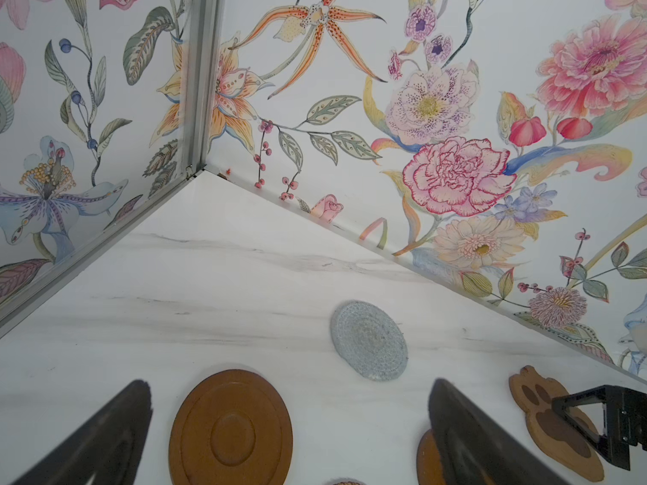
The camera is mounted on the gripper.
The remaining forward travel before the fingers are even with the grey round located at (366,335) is 22.4 cm.
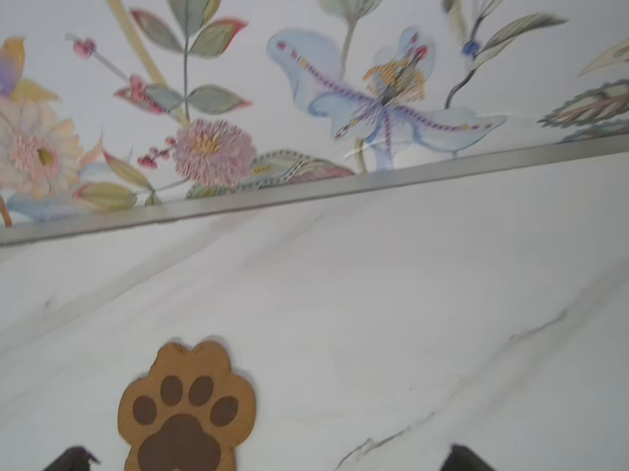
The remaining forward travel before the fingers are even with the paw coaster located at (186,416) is 14.9 cm.
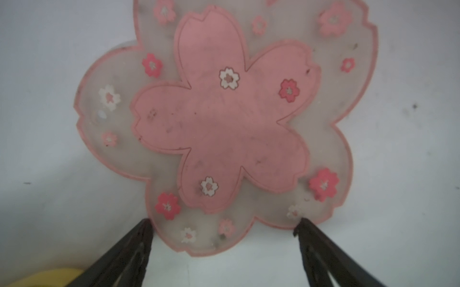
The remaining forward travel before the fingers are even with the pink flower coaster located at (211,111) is 2.0 cm.
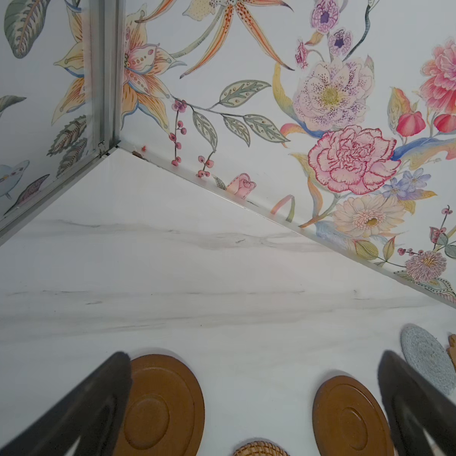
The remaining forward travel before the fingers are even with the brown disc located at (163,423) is 8.0 cm.
